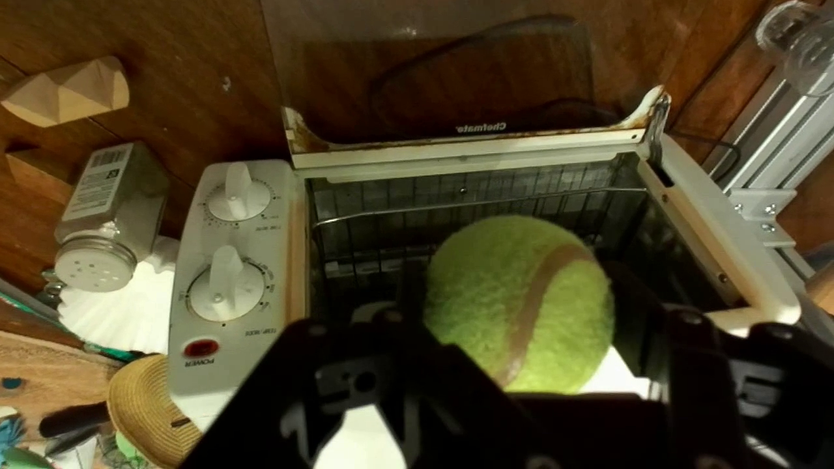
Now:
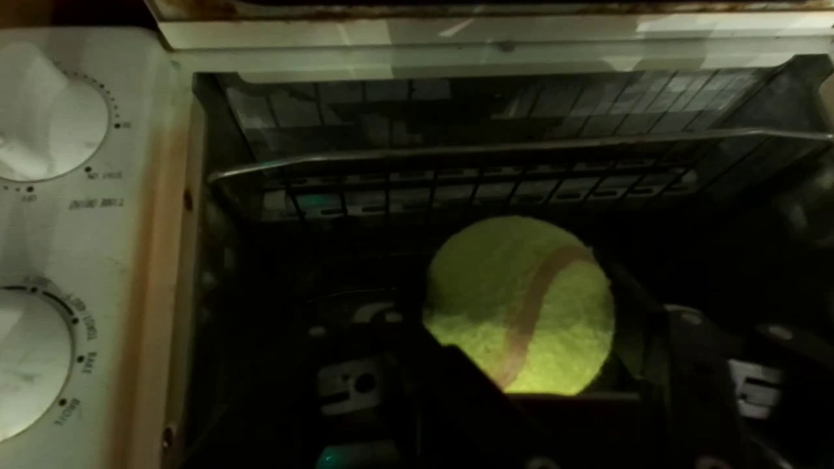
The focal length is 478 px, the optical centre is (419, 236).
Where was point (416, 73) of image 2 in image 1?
[416, 174]
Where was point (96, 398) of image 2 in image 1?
[276, 302]
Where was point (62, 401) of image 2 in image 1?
[261, 303]
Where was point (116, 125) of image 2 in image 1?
[273, 197]
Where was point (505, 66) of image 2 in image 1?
[463, 168]
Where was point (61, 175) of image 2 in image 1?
[250, 218]
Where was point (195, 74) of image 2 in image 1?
[305, 179]
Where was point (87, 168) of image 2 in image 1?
[262, 215]
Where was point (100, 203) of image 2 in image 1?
[270, 228]
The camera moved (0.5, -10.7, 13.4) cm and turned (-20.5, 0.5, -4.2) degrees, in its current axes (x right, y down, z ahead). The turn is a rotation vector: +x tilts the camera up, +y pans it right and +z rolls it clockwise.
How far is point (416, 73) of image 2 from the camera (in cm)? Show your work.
In image 1: (416, 174)
Lens distortion: small
Without the rotation = (416, 174) rotated by (20.5, -0.5, 4.2) degrees = (423, -17)
Parallax in y = -17 - 73 = -90 px
Pixels from centre = -17 - 236 = -253 px
Depth = (focal length * move down - pixels from centre * move ahead) / parallax = (478 * (-10.7) - (-253) * 13.4) / (-90) = (-5114.6 - (-3390.2)) / (-90) = -1724.4 / (-90) = 19.2 cm
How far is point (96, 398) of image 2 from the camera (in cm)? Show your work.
In image 1: (276, 302)
Lens distortion: small
Without the rotation = (276, 302) rotated by (20.5, -0.5, 4.2) degrees = (270, 118)
Parallax in y = 118 - 398 = -280 px
Pixels from centre = 118 - 236 = -118 px
Depth = (focal length * move down - pixels from centre * move ahead) / parallax = (478 * (-10.7) - (-118) * 13.4) / (-280) = (-5114.6 - (-1581.2)) / (-280) = -3533.4 / (-280) = 12.6 cm
